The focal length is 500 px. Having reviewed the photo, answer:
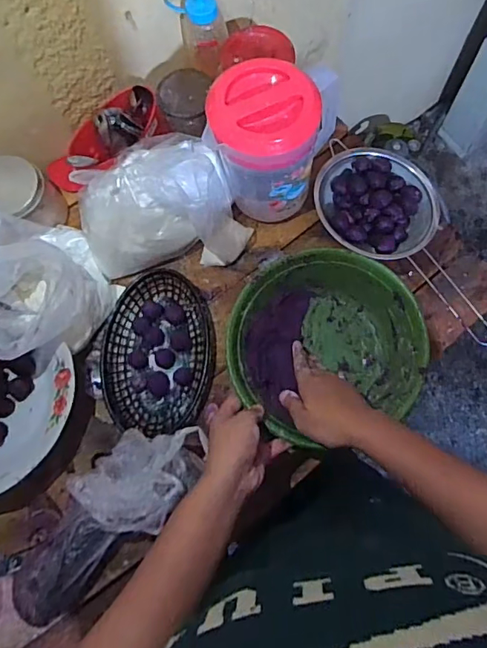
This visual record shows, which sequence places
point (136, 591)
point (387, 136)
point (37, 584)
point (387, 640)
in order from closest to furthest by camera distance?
point (387, 640), point (136, 591), point (37, 584), point (387, 136)

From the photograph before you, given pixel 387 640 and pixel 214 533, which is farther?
pixel 214 533

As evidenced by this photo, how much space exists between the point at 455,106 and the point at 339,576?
5.092 feet

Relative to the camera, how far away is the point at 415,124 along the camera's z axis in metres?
1.614

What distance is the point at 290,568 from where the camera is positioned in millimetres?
358

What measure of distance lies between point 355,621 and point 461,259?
1.792 ft

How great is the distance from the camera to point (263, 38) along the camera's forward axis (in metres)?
0.633

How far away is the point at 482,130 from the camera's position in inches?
59.31

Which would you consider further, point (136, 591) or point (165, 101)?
point (165, 101)

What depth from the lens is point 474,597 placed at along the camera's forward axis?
288mm

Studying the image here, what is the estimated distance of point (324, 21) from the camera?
87.6 centimetres

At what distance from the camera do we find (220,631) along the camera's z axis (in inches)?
12.24

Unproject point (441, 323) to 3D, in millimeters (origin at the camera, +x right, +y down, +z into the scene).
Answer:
(280, -3, 683)

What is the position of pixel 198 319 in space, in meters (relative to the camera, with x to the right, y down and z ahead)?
(-0.060, -0.012, 0.709)

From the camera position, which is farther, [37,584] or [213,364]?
[213,364]

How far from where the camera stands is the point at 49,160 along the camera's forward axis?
76.6 centimetres

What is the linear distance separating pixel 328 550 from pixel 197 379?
13.90 inches

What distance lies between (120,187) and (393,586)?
20.12 inches

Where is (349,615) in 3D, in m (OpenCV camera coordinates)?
(0.058, 0.151, 0.289)

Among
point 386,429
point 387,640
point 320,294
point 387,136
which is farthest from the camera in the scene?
point 387,136

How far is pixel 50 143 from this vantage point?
0.751 metres

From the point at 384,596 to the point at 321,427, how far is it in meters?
0.258

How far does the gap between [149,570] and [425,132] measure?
1.592m
